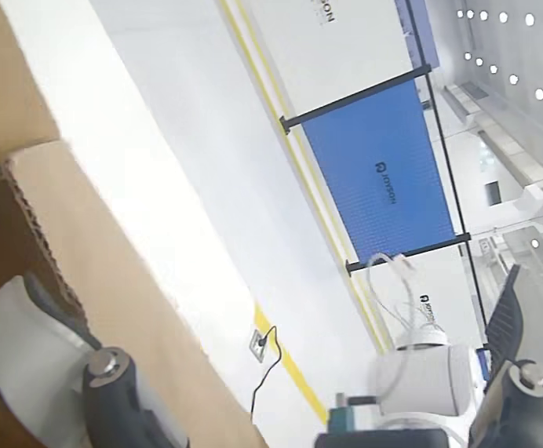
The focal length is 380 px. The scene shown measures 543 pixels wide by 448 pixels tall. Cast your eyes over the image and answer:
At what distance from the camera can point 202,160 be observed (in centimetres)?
185.3

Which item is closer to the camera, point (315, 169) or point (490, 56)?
point (315, 169)

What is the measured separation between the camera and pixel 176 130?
1.74 m

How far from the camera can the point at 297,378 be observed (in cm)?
212.5

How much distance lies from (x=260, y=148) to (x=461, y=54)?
529.3 cm

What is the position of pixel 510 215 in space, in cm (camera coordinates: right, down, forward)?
(380.4, -16.5, 554.4)

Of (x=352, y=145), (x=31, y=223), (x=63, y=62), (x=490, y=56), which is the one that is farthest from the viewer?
(x=490, y=56)

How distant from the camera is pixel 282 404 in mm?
1917

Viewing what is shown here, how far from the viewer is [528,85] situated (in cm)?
577.7

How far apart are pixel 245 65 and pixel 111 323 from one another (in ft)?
9.03

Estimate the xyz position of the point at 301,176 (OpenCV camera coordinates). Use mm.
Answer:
(254, -397, 3191)

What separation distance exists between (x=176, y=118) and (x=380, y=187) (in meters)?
1.85

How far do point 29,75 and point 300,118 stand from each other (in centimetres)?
280.1

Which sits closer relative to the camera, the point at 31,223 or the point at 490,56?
the point at 31,223

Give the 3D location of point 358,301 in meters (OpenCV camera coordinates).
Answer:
(0.867, 0.774, 3.654)

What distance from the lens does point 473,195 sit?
18.812 ft

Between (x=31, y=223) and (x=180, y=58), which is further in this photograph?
(x=180, y=58)

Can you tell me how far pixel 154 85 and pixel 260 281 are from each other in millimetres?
1036

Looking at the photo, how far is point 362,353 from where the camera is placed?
10.926 ft

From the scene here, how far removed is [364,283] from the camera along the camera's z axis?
11.954 ft

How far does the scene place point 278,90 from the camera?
9.296ft

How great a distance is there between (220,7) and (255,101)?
2.001 feet

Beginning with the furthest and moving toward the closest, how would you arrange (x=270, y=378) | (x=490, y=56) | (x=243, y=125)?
(x=490, y=56) → (x=243, y=125) → (x=270, y=378)
